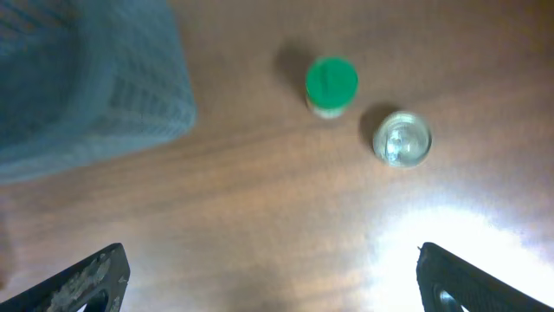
i need the depth for the green-lidded jar near column 331, row 77
Answer in centimetres. No need to be exact. Return JSON.
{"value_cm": 36}
Please give the horizontal and the vertical move that line up the jaws with the green-lidded jar near column 331, row 77. Answer in centimetres. No need to be exact. Return JSON. Use signs: + is right and up.
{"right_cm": 7, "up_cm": 1}
